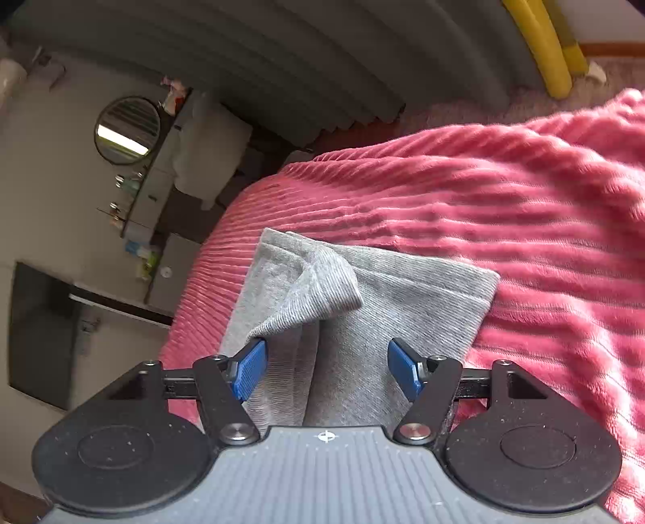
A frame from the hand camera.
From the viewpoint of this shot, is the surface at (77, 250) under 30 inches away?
no

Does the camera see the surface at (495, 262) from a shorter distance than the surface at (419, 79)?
yes

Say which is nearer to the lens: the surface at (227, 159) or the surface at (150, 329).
the surface at (227, 159)

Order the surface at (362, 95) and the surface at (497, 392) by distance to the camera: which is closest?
the surface at (497, 392)

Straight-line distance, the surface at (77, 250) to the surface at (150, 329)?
roughly 29.1 inches

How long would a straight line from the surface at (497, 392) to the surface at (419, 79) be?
roughly 36.7 inches

